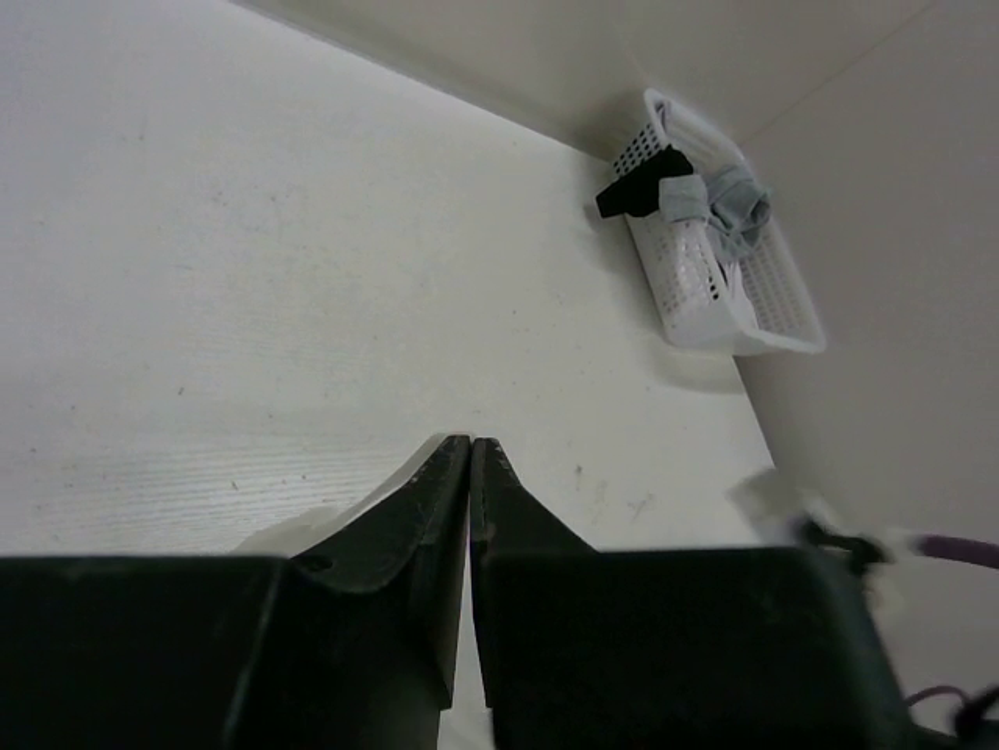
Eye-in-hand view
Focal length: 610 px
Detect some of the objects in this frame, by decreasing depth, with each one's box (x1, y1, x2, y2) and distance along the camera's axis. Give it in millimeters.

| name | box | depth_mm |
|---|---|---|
| white plastic basket | [613, 89, 826, 355] | 848 |
| gray cloth | [706, 166, 771, 262] | 838 |
| black cloth | [596, 145, 695, 219] | 701 |
| gray cloth | [659, 173, 710, 223] | 669 |

